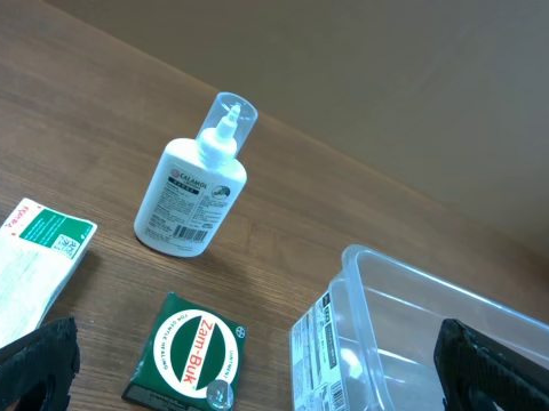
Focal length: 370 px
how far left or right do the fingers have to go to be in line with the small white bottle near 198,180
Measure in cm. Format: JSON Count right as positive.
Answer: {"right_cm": -4.3}
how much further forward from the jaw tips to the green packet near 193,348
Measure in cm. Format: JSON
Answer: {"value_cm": 9.8}
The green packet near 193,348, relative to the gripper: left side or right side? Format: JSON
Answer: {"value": "left"}
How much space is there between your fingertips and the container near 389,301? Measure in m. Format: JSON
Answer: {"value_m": 0.229}
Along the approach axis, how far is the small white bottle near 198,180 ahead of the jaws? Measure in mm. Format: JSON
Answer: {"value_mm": 170}
